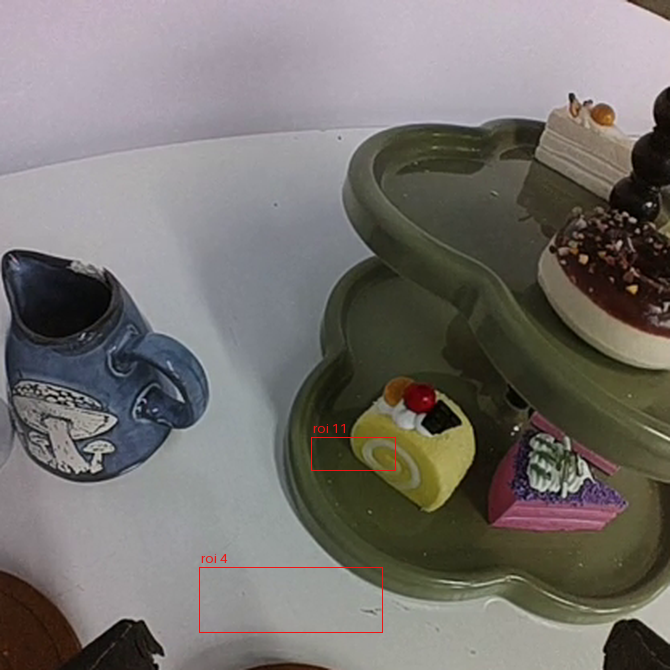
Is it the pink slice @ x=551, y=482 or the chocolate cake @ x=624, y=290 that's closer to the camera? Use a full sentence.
Between the pink slice @ x=551, y=482 and the chocolate cake @ x=624, y=290, the one closer to the camera is the chocolate cake.
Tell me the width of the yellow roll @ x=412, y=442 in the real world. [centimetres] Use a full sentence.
The span of the yellow roll @ x=412, y=442 from edge to edge is 5.6 centimetres.
